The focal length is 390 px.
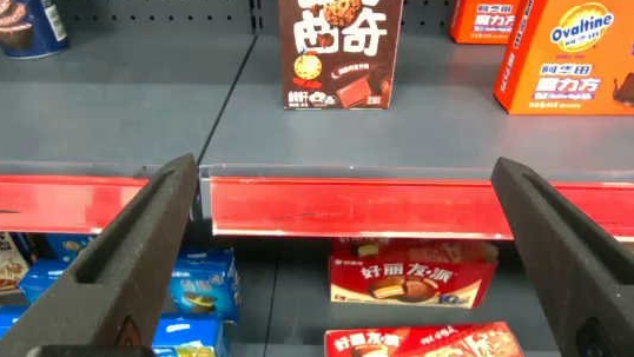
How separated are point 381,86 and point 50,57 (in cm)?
38.2

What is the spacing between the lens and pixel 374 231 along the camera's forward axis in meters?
0.27

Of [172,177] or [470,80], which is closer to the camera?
[172,177]

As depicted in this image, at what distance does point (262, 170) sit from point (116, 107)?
0.17 metres

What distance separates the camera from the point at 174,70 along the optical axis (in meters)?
0.41

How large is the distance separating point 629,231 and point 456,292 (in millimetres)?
408

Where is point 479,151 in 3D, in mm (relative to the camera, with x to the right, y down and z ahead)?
(121, -20, 284)

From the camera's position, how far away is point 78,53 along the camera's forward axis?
44.8 centimetres

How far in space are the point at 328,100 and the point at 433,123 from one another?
91 mm

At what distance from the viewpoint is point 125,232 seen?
8.9 cm

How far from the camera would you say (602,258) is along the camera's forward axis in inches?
3.29

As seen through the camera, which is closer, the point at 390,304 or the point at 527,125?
the point at 527,125

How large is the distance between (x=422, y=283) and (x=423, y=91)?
1.248 feet

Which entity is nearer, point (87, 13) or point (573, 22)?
point (573, 22)

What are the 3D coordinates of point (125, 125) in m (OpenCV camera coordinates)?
(-0.159, -0.044, 0.318)

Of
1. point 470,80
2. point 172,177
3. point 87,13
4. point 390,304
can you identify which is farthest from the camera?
point 390,304

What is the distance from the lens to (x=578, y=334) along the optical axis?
8.1 cm

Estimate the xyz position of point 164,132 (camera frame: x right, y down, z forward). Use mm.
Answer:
(-122, -37, 308)

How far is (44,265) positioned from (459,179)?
0.60m

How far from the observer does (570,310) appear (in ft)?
0.28

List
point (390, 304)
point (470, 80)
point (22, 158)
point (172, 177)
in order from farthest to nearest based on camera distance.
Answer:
1. point (390, 304)
2. point (470, 80)
3. point (22, 158)
4. point (172, 177)

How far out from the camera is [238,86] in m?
0.38

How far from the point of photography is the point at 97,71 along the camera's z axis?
0.41 metres
